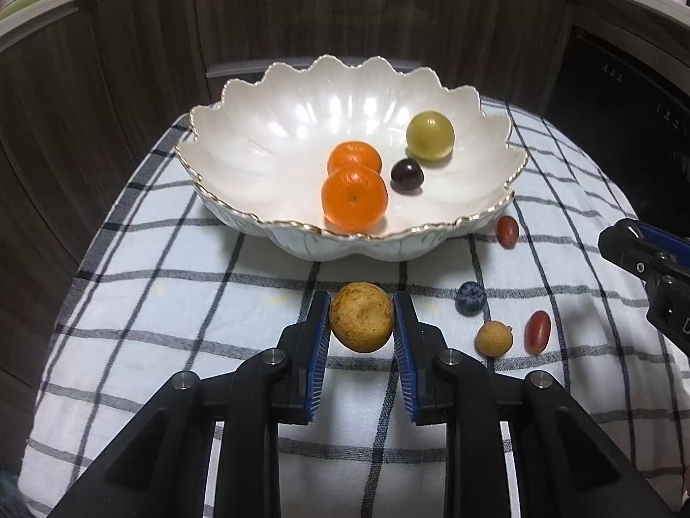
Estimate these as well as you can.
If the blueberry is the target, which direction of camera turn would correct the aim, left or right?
right

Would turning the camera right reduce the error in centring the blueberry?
yes

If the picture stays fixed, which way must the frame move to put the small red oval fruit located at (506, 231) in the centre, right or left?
right

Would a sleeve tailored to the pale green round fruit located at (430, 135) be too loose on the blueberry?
yes

